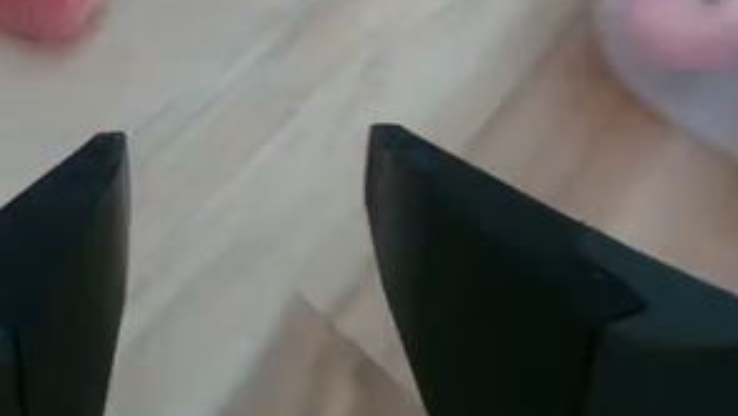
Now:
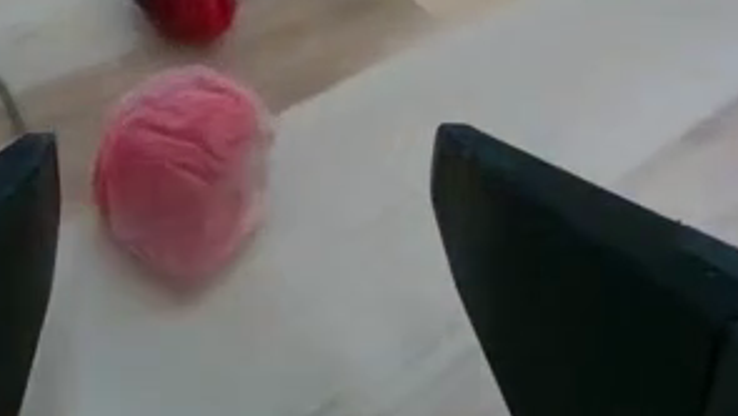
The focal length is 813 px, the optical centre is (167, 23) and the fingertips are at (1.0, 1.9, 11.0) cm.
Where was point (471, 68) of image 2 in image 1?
out of view
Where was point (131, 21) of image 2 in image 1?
out of view
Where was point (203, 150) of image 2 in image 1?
out of view
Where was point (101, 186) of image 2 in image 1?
out of view
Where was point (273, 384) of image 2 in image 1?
[130, 96]
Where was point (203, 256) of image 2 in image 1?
[67, 17]
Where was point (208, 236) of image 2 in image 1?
[69, 1]
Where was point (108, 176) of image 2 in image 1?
out of view
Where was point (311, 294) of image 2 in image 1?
[150, 39]
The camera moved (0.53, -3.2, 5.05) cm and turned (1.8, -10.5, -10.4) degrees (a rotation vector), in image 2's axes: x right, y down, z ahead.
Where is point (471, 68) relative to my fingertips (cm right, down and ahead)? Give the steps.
Match in image 1: out of view, so can't triangulate
Estimated depth ~ 16.7 cm
Right of the camera = (x - centre x) * depth / focal length = (471 - 167) * 16.7 / 813 = 6.2 cm
Down from the camera = (y - centre y) * depth / focal length = (68 - 23) * 16.7 / 813 = 0.9 cm
Offset = (right, down, depth) - fingertips = (6.2, 0.9, 16.7) - (1.0, 1.9, 11.0) = (5.2, -1.0, 5.7) cm
Between the fingers? no
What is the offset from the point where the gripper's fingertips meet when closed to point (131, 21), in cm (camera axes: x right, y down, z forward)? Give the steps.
Match in image 1: out of view, so can't triangulate
Estimated depth ~ 16.5 cm
Right of the camera = (x - centre x) * depth / focal length = (131 - 167) * 16.5 / 813 = -0.7 cm
Down from the camera = (y - centre y) * depth / focal length = (21 - 23) * 16.5 / 813 = 0.0 cm
Offset = (right, down, depth) - fingertips = (-0.7, 0.0, 16.5) - (1.0, 1.9, 11.0) = (-1.7, -1.9, 5.5) cm
Between the fingers? no
